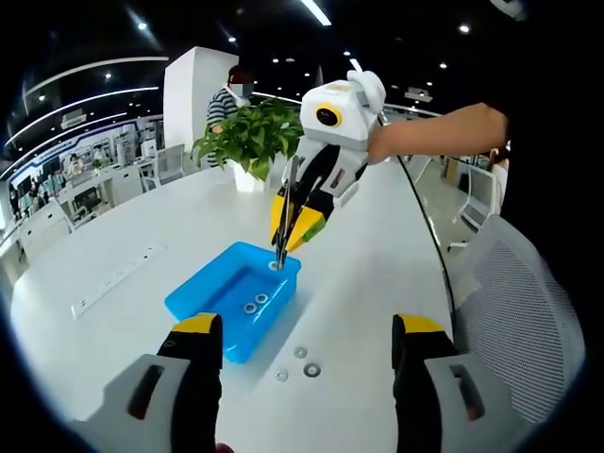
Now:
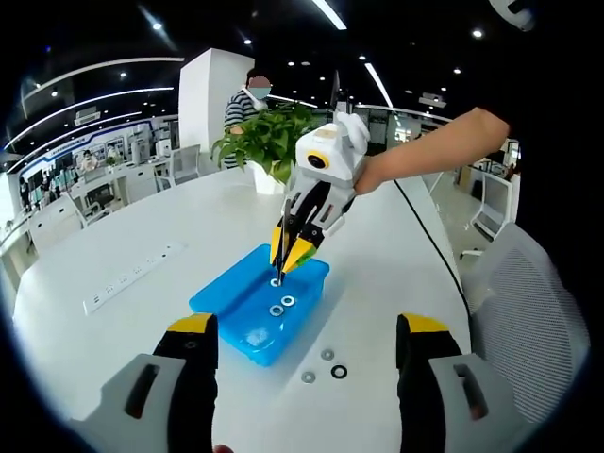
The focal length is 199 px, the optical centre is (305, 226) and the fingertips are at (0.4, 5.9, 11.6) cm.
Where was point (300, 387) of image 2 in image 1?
[273, 385]
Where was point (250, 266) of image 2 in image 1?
[226, 264]
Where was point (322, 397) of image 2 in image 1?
[296, 396]
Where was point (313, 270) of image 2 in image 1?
[288, 267]
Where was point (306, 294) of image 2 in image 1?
[278, 293]
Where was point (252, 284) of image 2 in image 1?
[227, 282]
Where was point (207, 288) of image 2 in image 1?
[181, 287]
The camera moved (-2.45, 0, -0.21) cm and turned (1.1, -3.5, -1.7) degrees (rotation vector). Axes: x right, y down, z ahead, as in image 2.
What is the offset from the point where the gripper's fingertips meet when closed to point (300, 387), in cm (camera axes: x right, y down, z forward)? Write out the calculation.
Match in image 1: (273, 385)
Lens distortion: too large to triangulate
Depth ≈ 16.4 cm
Right of the camera ≈ -0.5 cm
Down from the camera ≈ 17.4 cm
Offset = (right, down, depth) - fingertips = (-0.5, 17.4, 16.4) - (0.4, 5.9, 11.6) = (-0.9, 11.5, 4.8) cm
Between the fingers? no
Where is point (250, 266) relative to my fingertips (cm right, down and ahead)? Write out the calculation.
Match in image 1: (226, 264)
Lens distortion: too large to triangulate
Depth ≈ 30.1 cm
Right of the camera ≈ -8.6 cm
Down from the camera ≈ 6.3 cm
Offset = (right, down, depth) - fingertips = (-8.6, 6.3, 30.1) - (0.4, 5.9, 11.6) = (-9.0, 0.4, 18.5) cm
Between the fingers? no
